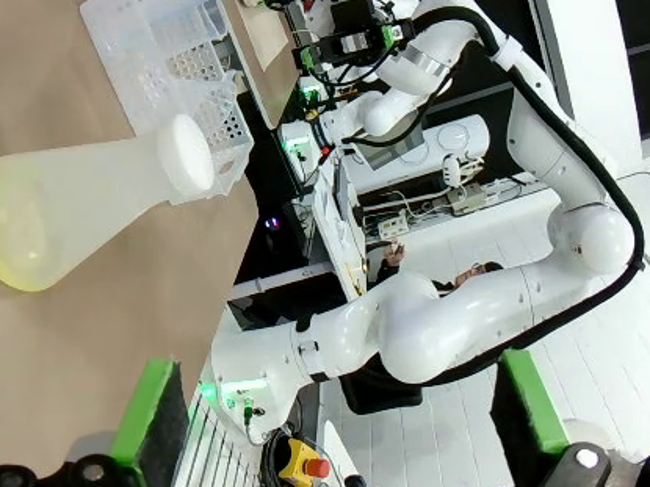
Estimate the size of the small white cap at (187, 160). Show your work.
Actual size ≈ 4.8 cm
Endpoints: (169, 122), (203, 191)
Apparent size = √((203 - 169)² + (191 - 122)²) = 77 px
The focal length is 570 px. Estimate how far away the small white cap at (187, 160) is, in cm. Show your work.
Distance = focal length × actual size / apparent size = 570 × 4.8 / 77 = 35.5 cm
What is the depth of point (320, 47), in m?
0.689
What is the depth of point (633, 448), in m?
2.502
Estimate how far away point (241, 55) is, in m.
1.753
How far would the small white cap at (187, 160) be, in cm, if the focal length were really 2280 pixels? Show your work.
Distance = focal length × actual size / apparent size = 2280 × 4.8 / 77 = 142.1 cm
